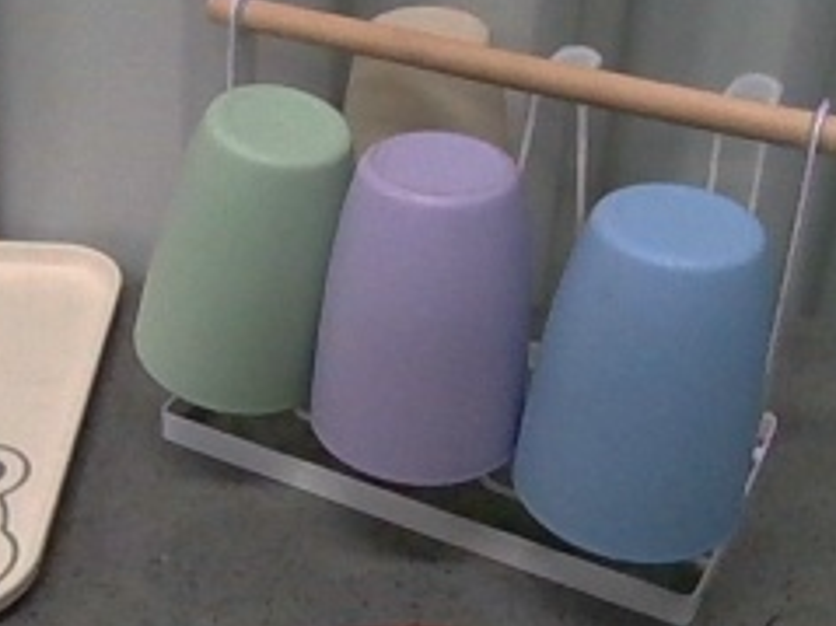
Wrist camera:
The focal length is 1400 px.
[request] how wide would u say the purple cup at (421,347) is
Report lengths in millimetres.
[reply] roughly 70 mm
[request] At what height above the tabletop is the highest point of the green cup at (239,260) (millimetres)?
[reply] roughly 165 mm
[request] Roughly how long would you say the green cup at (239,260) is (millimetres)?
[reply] roughly 123 mm
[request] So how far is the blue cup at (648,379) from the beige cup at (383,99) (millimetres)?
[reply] roughly 187 mm
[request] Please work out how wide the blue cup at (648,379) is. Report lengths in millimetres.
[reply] roughly 71 mm
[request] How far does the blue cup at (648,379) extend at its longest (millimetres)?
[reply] roughly 122 mm
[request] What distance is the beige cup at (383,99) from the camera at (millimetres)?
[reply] roughly 563 mm
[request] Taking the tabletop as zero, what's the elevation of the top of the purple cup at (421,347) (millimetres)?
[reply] roughly 165 mm
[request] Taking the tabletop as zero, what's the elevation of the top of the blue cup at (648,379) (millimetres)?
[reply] roughly 164 mm
